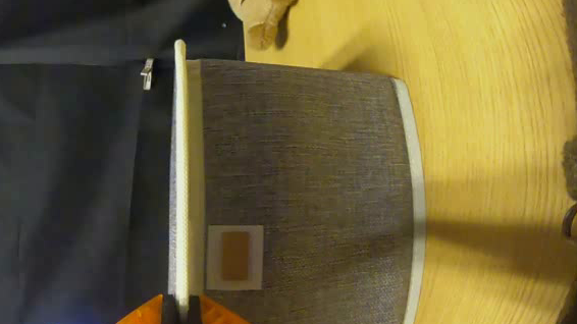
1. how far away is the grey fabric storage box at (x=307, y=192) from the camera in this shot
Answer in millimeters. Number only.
193
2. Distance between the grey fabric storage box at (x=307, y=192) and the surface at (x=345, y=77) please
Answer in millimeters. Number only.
96
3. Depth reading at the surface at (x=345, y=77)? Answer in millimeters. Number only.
226
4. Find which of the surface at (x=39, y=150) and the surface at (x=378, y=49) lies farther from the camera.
surface at (x=39, y=150)
